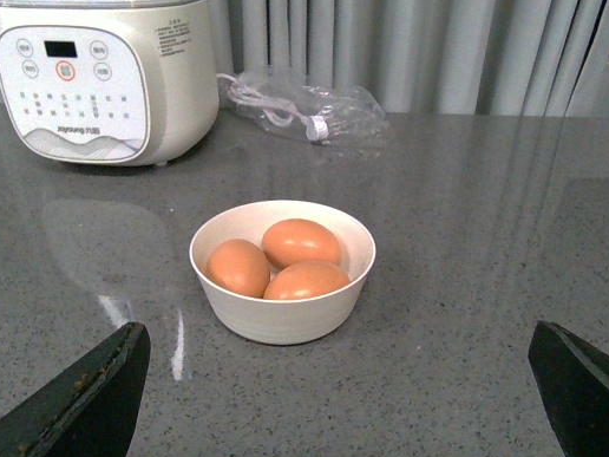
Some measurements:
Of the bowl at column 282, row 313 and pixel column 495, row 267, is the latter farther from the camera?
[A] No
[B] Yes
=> B
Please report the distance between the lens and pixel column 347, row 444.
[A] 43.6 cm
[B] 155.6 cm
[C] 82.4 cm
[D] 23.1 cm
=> D
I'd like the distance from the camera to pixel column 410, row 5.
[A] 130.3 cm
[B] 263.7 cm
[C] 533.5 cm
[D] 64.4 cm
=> D
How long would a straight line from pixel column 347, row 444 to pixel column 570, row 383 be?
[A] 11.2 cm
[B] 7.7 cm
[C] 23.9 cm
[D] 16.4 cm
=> D
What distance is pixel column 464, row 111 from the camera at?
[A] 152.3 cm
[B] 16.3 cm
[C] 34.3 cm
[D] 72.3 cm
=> D
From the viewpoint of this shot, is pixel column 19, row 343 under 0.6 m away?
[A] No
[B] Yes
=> B
